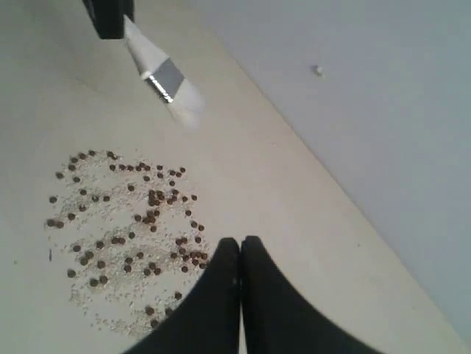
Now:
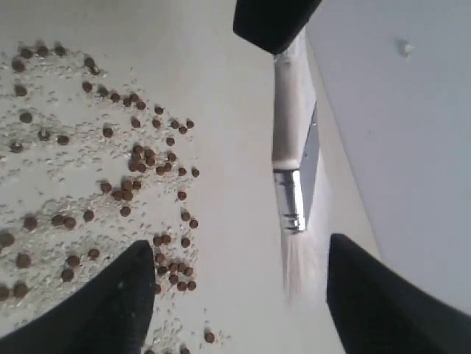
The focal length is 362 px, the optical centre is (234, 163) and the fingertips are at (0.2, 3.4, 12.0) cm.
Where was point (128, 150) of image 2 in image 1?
[146, 195]
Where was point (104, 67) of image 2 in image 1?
[120, 154]
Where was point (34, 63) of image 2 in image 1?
[80, 164]
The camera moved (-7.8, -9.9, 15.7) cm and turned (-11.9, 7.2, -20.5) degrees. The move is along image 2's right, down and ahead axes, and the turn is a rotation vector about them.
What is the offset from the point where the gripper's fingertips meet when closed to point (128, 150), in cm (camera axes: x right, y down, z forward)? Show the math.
Match in image 1: (146, 195)
Lens distortion: small
Corrected for the turn = (146, 195) rotated by (11.9, -7.2, 20.5) degrees = (103, 78)
Shift in y = 78 - 150 = -72 px
Pixels from centre = 78 - 163 = -85 px
Depth = (focal length * move down - pixels from centre * move ahead) / shift = (362 * (-9.9) - (-85) * 15.7) / (-72) = (-3583.8 - (-1334.5)) / (-72) = -2249.3 / (-72) = 31.2 cm
Right of the camera = (x - centre x) * depth / focal length = (128 - 234) * 31.2 / 362 = -9.1 cm
Down from the camera = (y - centre y) * depth / focal length = (150 - 163) * 31.2 / 362 = -1.1 cm
From the fingertips = (right, down, depth) - fingertips = (-9.1, -1.1, 31.2) - (0.2, 3.4, 12.0) = (-9.3, -4.5, 19.2) cm
If I closed now, would that point be between the fingertips? no
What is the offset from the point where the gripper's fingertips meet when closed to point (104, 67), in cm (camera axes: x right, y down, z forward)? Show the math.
Match in image 1: (120, 154)
Lens distortion: small
Corrected for the turn = (120, 154) rotated by (11.9, -7.2, 20.5) degrees = (88, 24)
Shift in y = 24 - 67 = -43 px
Pixels from centre = 24 - 163 = -139 px
Depth = (focal length * move down - pixels from centre * move ahead) / shift = (362 * (-9.9) - (-139) * 15.7) / (-43) = (-3583.8 - (-2182.3)) / (-43) = -1401.5 / (-43) = 32.6 cm
Right of the camera ~ -11.6 cm
Down from the camera ~ -8.5 cm
From the fingertips = (right, down, depth) - fingertips = (-11.6, -8.5, 32.6) - (0.2, 3.4, 12.0) = (-11.8, -11.9, 20.6) cm
If I closed now, would that point be between the fingertips? no
